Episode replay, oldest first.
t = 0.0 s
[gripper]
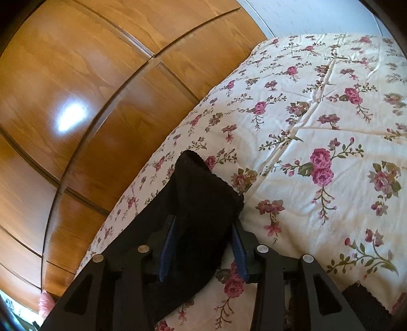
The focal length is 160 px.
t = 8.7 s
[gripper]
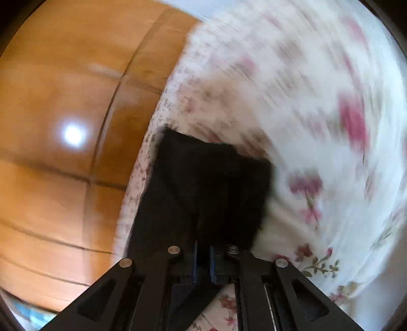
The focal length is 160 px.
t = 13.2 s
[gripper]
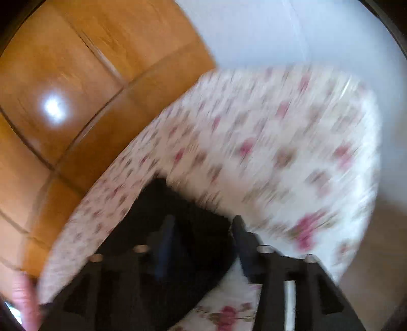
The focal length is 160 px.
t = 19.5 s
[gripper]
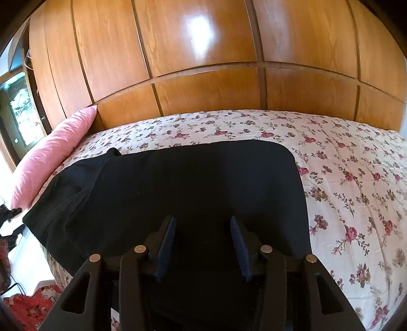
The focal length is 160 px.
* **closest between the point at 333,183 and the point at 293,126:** point at 333,183
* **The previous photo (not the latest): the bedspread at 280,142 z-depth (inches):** 6.5
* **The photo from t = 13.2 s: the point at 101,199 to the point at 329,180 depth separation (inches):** 8.3
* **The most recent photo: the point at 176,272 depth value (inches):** 3.8
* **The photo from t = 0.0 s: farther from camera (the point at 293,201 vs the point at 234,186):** point at 234,186
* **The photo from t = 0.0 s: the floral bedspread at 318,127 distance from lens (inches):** 4.2
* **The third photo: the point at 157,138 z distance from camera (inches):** 14.2
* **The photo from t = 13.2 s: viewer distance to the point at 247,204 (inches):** 5.6
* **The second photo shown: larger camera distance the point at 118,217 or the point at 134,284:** point at 118,217
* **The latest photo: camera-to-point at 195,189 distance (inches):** 5.9
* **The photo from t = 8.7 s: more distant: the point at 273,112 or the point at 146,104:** point at 146,104
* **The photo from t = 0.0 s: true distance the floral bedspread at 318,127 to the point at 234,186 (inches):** 3.8
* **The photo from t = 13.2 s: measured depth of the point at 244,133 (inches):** 8.3
